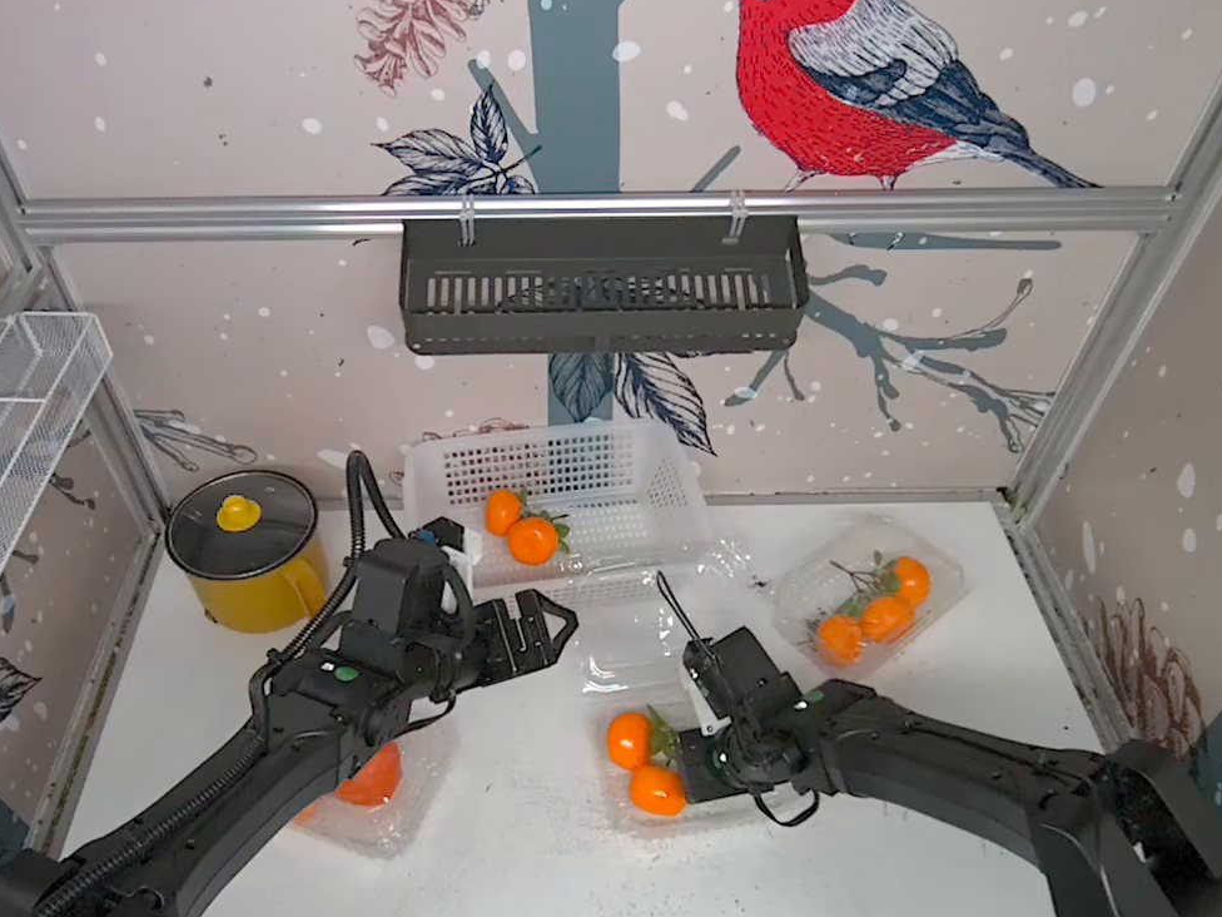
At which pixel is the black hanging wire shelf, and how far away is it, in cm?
(467, 291), 95.5 cm
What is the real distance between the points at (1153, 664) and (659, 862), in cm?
59.6
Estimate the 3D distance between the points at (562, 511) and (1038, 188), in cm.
64.3
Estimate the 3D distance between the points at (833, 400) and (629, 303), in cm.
30.3
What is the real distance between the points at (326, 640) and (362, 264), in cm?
52.9
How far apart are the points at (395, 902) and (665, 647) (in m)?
0.422
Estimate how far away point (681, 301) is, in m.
1.073
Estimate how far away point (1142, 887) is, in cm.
47.0
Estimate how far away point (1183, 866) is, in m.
0.497
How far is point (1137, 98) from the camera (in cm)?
88.0
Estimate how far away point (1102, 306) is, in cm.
105.0
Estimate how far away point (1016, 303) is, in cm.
105.7
